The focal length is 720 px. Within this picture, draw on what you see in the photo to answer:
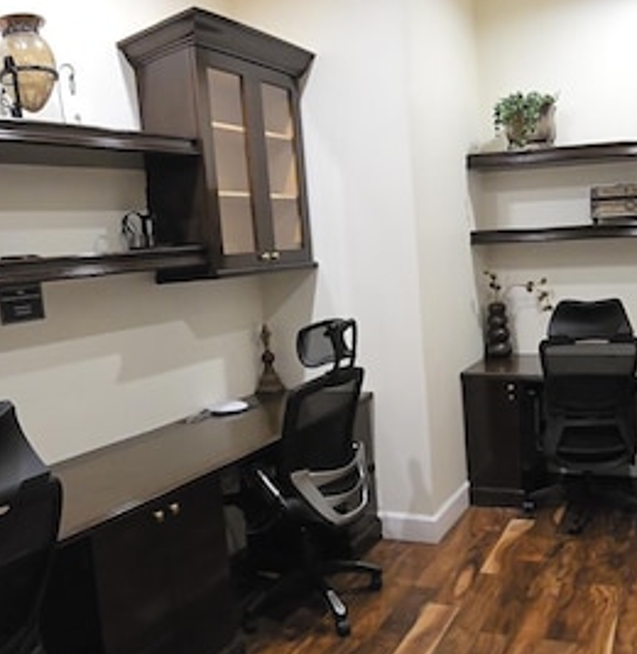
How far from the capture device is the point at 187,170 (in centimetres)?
309

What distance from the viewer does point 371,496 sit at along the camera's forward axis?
3.79 meters

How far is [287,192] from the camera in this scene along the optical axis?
11.8 ft

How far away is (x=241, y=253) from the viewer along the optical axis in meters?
3.23

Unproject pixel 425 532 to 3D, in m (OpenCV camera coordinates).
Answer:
(0.55, 1.08, 3.71)

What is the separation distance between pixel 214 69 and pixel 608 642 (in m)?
2.79

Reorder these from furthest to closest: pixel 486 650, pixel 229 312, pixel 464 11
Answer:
pixel 464 11, pixel 229 312, pixel 486 650

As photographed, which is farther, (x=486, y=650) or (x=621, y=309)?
(x=621, y=309)

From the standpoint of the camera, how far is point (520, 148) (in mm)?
4371

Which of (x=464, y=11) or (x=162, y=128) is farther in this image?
(x=464, y=11)

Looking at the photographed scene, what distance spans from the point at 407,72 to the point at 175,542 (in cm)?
242

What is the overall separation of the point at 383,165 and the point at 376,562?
1.96 meters

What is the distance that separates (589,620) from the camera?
287 centimetres

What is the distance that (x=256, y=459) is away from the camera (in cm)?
294

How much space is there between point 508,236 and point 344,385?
75.4 inches

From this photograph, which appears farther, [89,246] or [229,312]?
[229,312]

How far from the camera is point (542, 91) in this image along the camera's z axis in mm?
4553

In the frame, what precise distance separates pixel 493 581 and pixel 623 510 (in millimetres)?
1174

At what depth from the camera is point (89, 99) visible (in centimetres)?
300

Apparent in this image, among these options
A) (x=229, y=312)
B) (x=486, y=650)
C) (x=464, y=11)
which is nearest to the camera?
(x=486, y=650)

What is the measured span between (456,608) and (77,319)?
1.99 metres

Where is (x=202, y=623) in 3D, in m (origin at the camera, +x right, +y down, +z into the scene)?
(-0.41, 1.06, 2.53)

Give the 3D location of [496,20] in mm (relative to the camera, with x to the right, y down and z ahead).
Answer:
(1118, -1911, 4607)
